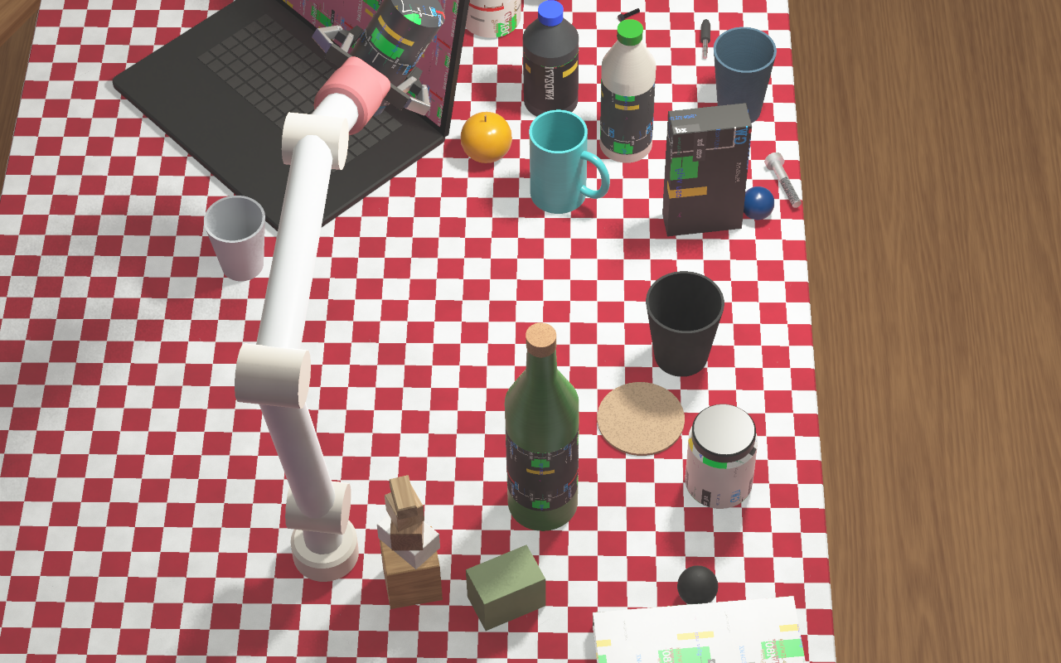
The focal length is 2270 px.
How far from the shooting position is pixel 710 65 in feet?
9.333

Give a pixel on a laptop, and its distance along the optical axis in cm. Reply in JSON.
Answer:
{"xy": [274, 74], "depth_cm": 282.6}

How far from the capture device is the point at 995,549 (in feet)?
10.264

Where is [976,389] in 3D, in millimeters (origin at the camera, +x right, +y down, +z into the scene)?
(647, 85, 3290)

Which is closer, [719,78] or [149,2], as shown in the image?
[719,78]

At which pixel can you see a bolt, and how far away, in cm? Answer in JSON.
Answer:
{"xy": [777, 166], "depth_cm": 272.2}

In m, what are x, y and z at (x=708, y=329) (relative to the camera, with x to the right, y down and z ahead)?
(0.194, -0.002, 2.478)

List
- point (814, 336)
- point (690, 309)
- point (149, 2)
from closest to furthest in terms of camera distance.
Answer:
point (690, 309) → point (149, 2) → point (814, 336)

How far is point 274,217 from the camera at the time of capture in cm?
268.8

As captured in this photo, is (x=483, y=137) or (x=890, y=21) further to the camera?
(x=890, y=21)

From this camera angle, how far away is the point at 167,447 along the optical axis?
2.507 m

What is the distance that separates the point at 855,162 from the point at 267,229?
1197 millimetres

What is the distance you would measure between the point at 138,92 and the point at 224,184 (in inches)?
7.27

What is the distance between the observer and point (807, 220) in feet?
11.430

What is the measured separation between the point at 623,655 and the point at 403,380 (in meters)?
0.438

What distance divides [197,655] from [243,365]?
0.459 meters

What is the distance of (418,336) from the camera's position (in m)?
2.596

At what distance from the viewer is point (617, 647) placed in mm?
2321

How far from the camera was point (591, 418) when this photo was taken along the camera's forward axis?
2525 millimetres
